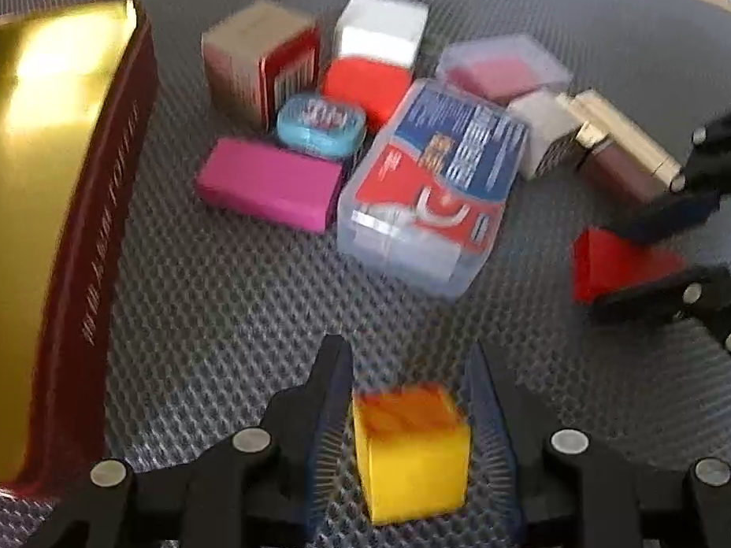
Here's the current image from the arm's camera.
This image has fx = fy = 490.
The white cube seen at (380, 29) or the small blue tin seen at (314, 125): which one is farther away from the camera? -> the white cube
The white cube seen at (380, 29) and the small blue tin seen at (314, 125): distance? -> ~8.0 cm
